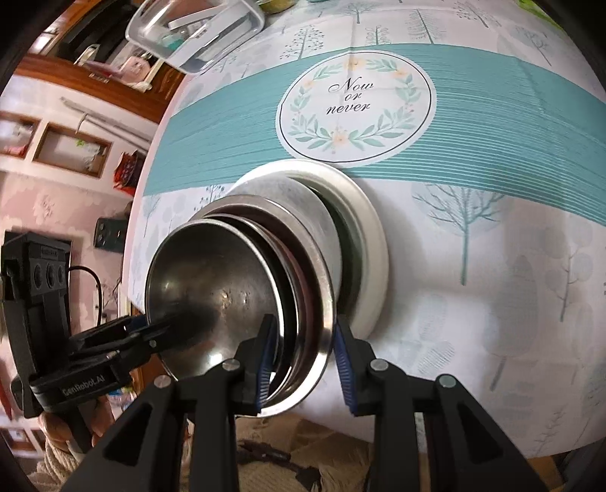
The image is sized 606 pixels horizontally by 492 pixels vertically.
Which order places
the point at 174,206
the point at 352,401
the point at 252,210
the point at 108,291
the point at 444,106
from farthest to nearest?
the point at 108,291, the point at 174,206, the point at 444,106, the point at 252,210, the point at 352,401

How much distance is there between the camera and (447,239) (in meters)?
0.168

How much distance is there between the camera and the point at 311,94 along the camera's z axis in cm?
24.6

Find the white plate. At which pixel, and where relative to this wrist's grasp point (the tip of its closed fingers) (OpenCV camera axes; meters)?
(373,260), offset (0.054, -0.036, 0.050)

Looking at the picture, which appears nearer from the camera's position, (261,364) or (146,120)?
(261,364)

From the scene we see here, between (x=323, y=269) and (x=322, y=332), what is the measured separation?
3.2 cm

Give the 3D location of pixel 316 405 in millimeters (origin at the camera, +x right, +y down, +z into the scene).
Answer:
(12, 151, 207)

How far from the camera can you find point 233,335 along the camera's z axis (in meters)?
0.149

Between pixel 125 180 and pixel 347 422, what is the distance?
1.577m

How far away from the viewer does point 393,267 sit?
0.188m

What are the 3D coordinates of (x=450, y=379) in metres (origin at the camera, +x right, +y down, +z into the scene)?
(0.053, 0.043, 0.064)

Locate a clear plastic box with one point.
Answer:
(197, 27)

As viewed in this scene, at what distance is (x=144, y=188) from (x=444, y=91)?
0.622 meters

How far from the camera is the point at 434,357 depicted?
162 mm

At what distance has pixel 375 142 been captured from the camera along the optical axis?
0.204 meters

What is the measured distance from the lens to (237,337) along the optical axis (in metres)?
0.148

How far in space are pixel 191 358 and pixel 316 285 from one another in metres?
0.108

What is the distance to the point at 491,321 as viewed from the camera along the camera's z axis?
0.464ft

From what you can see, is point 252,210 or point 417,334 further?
point 417,334
